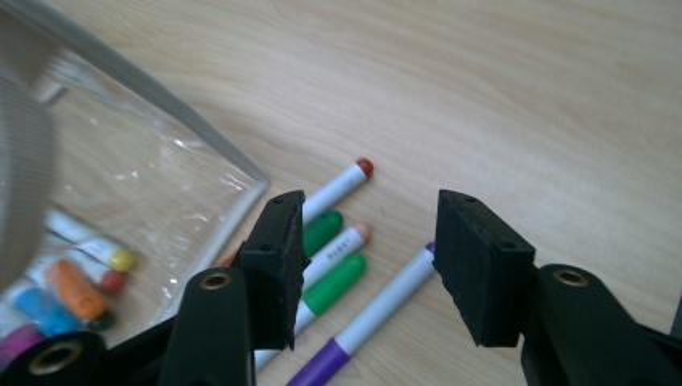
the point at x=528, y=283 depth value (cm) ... 7.2
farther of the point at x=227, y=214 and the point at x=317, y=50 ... point at x=317, y=50
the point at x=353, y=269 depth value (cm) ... 22.5
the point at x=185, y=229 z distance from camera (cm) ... 26.4
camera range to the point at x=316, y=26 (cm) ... 31.7
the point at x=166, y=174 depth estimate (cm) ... 28.3
